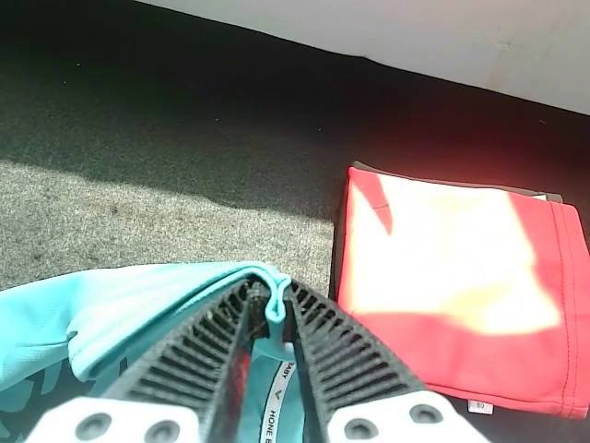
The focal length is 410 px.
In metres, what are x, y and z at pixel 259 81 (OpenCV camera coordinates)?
(-0.043, -0.128, 0.381)

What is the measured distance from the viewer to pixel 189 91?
0.360m

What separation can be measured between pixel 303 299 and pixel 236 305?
20mm

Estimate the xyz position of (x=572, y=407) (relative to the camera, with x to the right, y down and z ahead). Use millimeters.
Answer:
(151, 105, 234)

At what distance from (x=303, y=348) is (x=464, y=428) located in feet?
0.125

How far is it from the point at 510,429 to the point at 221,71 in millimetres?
366

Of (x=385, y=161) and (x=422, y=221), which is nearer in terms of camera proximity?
(x=422, y=221)

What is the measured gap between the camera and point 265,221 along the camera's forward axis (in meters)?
0.321

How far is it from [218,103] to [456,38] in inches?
9.18

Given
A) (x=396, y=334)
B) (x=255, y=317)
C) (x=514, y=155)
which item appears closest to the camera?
(x=255, y=317)

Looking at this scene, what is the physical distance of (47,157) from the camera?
30.8cm

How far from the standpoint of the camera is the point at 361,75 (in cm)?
41.2

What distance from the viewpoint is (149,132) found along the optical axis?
0.334 m

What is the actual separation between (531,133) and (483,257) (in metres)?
0.221

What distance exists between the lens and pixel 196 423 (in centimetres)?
7.4

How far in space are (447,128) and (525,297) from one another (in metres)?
0.199

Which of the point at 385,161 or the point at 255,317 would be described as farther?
the point at 385,161

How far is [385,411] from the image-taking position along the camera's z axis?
0.253 feet

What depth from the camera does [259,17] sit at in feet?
1.304

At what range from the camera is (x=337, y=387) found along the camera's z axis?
0.086m

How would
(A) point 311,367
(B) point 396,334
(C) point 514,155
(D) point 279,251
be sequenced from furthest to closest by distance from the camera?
1. (C) point 514,155
2. (D) point 279,251
3. (B) point 396,334
4. (A) point 311,367

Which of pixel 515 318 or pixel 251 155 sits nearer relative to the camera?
pixel 515 318

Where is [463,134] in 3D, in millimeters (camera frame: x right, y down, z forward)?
(152, -85, 405)
